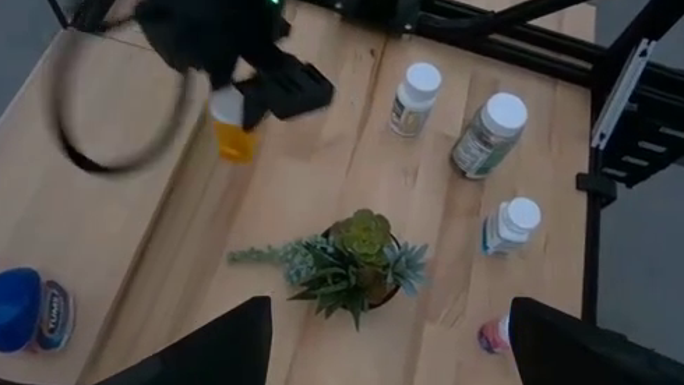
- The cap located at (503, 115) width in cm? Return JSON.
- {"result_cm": 5.0}
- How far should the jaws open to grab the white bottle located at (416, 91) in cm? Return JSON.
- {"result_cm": 4.9}
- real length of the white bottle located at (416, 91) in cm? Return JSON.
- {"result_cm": 9.8}
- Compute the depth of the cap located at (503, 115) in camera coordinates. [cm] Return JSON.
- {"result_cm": 52.1}
